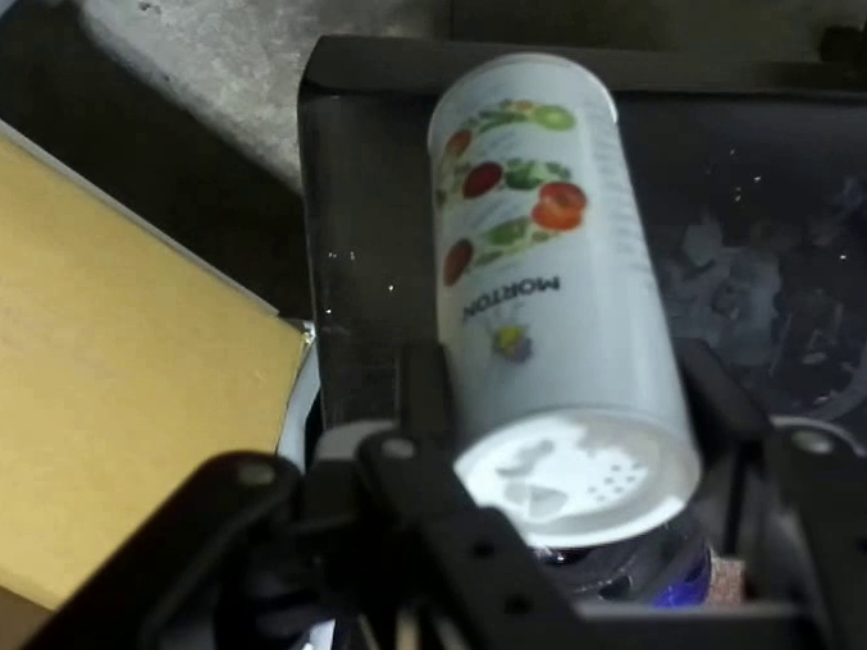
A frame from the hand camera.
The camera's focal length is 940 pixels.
**The white container — depth? In millimetres, please. Digits only.**
141

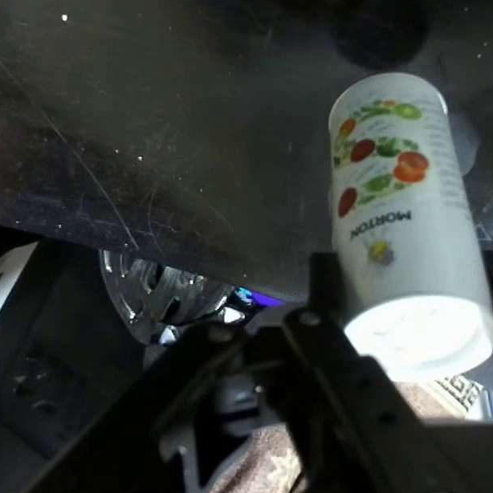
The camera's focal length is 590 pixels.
**The white container — depth? In millimetres, please. Digits only.**
146

